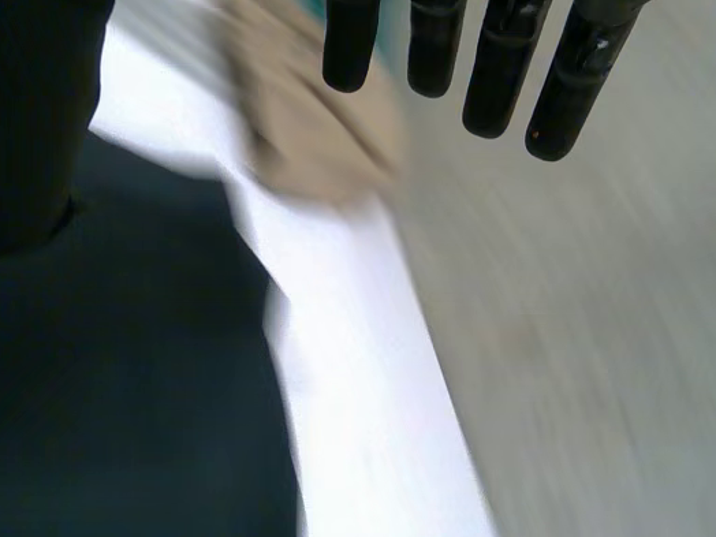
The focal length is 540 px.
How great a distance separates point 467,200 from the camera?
69.6 cm

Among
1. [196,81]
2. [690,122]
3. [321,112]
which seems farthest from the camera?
[690,122]

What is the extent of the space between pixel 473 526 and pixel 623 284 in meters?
0.29

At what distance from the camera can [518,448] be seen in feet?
1.96

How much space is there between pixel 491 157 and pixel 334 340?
386 millimetres

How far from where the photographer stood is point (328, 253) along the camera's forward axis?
486mm

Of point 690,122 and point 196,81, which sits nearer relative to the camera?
point 196,81

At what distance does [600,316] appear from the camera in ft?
1.94

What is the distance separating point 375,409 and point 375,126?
0.29 metres

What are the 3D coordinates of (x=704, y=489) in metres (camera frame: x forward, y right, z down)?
(0.513, 0.320, 0.204)

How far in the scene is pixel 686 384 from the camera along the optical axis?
53.8 cm

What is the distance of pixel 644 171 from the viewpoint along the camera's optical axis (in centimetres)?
60.2

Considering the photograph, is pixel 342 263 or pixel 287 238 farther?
pixel 342 263

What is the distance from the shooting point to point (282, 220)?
429 mm

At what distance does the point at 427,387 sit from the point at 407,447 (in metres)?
0.12

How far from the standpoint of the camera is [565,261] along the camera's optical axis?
62.0 cm

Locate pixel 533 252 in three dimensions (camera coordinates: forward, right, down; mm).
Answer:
(640, 206, -20)

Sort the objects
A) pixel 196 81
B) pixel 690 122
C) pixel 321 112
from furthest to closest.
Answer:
pixel 690 122 > pixel 321 112 > pixel 196 81

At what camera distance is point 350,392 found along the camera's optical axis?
41.6 centimetres

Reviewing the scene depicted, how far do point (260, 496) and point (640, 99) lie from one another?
1.970 ft

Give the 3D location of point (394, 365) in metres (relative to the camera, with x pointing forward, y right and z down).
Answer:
(0.519, 0.034, 0.092)

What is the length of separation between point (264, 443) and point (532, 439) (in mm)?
395

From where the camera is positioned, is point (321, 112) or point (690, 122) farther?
point (690, 122)
